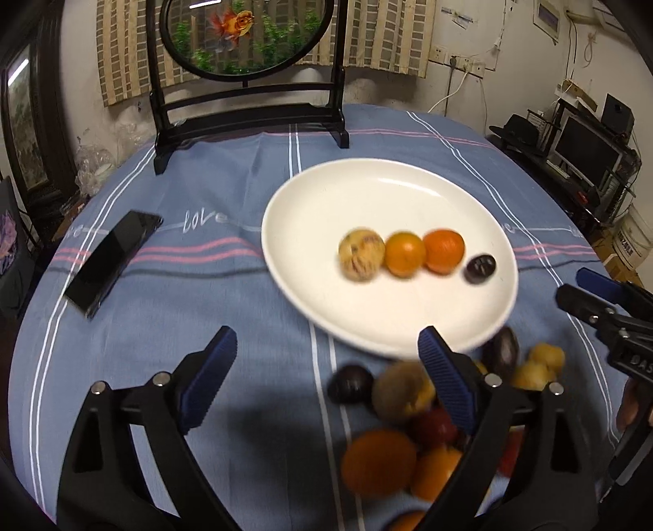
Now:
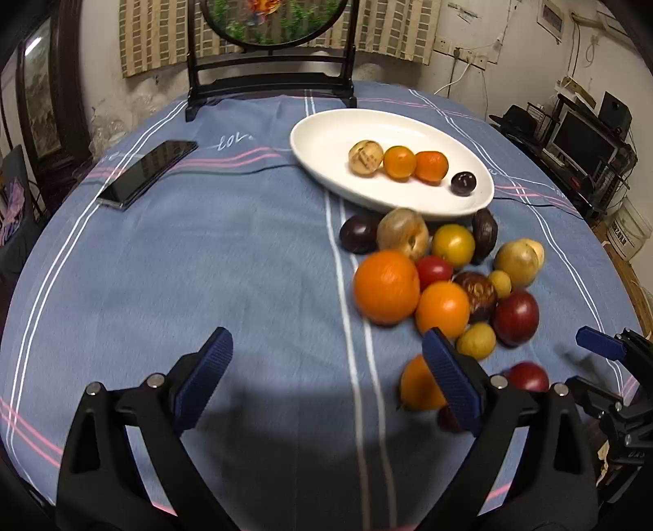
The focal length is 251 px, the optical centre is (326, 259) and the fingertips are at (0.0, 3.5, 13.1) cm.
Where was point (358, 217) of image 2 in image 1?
[350, 368]
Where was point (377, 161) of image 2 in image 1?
[376, 265]
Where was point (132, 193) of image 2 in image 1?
[95, 296]
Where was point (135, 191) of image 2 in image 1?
[98, 293]
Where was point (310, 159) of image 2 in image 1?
[290, 260]
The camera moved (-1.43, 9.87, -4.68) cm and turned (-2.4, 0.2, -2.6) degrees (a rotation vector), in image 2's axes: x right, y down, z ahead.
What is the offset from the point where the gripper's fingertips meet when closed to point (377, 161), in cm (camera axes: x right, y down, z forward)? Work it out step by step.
Match in image 1: (376, 265)
Lens distortion: small
Corrected for the turn = (376, 265) rotated by (2.4, -0.2, 2.6) degrees = (375, 257)
Parallax in y = 257 - 161 = 96 px
Pixels from centre = 257 - 259 = -2 px
Depth = (focal length · move down - pixels from centre · move ahead) / parallax = (251 · 9.87 - (-2) · (-4.68)) / 96 = (2477.37 - 9.36) / 96 = 2468.01 / 96 = 25.7 cm
Right of the camera ≈ 5.6 cm
Down from the camera ≈ -10.7 cm
From the fingertips = (right, down, depth) - fingertips = (5.6, -10.7, 25.7) - (0.0, 3.5, 13.1) = (5.6, -14.2, 12.6) cm
Between the fingers? no
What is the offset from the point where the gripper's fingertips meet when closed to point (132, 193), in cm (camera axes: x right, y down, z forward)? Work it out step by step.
Match in image 1: (95, 296)
Lens distortion: too large to triangulate
Estimated depth ≈ 22.1 cm
Right of the camera ≈ -22.7 cm
Down from the camera ≈ -7.7 cm
From the fingertips = (right, down, depth) - fingertips = (-22.7, -7.7, 22.1) - (0.0, 3.5, 13.1) = (-22.7, -11.2, 9.0) cm
Between the fingers? no
